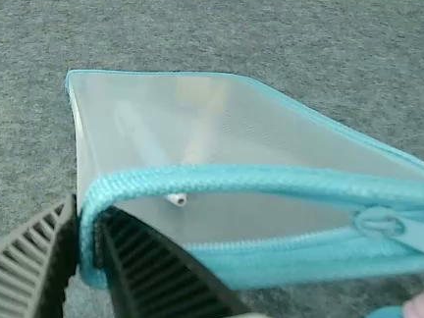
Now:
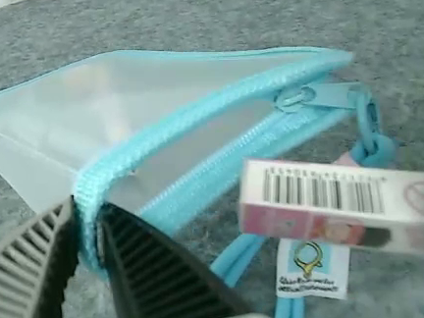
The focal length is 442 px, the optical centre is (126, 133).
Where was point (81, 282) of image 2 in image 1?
hidden
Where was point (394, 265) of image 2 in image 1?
out of view
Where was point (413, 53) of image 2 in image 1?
out of view
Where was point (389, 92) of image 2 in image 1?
out of view
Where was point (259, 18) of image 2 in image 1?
out of view
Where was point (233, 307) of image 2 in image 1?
on the gripper
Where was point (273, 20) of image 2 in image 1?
out of view
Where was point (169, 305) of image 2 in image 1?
on the gripper
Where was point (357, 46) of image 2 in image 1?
out of view
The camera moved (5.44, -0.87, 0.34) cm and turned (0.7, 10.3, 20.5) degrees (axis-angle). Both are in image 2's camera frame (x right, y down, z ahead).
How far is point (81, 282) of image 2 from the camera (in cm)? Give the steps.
Match in image 1: hidden, so can't triangulate
Depth by eye ≈ 22.0 cm
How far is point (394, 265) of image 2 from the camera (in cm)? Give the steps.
Match in image 1: out of view, so can't triangulate
Depth by eye ≈ 20.1 cm
